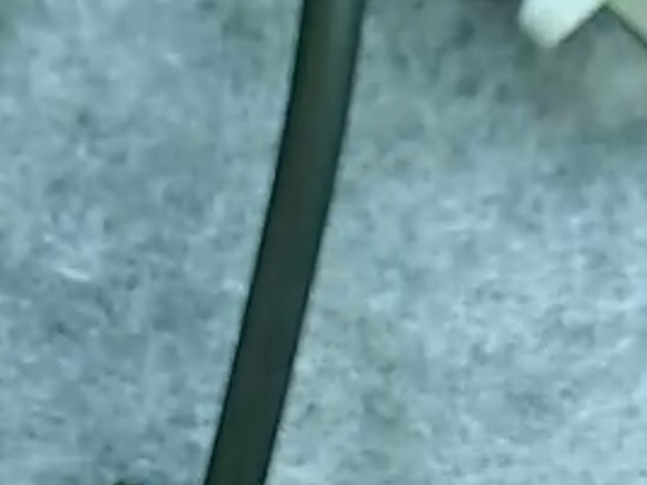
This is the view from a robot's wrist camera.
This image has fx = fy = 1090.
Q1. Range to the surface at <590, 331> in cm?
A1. 11.3

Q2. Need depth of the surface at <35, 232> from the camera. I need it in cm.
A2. 10.5

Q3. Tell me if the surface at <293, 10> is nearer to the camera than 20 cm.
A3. Yes

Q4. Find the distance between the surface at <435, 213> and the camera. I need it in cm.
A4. 10.8

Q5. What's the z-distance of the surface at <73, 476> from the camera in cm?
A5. 11.2

